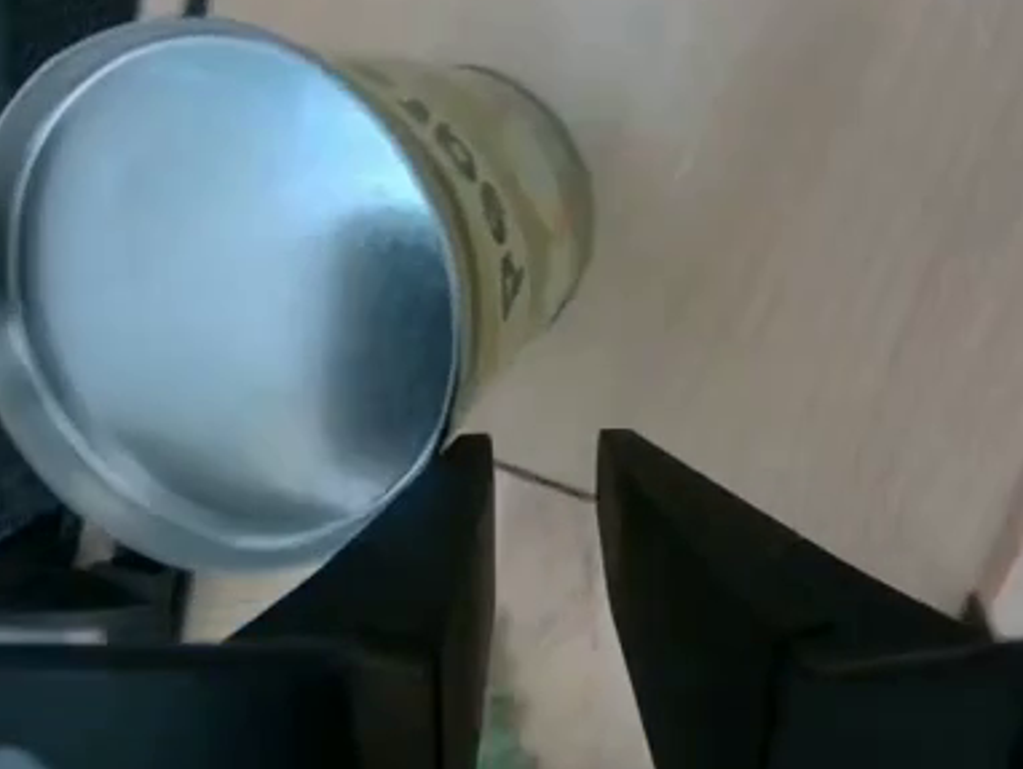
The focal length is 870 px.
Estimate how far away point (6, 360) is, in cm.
11.3
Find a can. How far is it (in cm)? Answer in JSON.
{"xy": [279, 221], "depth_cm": 10.0}
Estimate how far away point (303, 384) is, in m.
0.10
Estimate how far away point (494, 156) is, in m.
0.12
